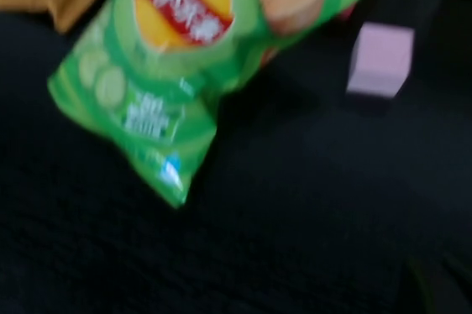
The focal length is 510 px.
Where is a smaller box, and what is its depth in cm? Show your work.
Pixel: (381, 59)
Edges: (376, 95), (386, 25)
Size in pixels = sqrt((386 - 376)**2 + (95 - 25)**2) = 71 px
True size ~ 5.2 cm
Depth = focal length * true size / size in pixels = 510 * 5.2 / 71 = 37.4 cm
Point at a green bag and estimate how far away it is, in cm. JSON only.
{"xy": [198, 13], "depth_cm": 31.8}
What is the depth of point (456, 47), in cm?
41.2
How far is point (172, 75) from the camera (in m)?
0.321
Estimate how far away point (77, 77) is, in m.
0.350
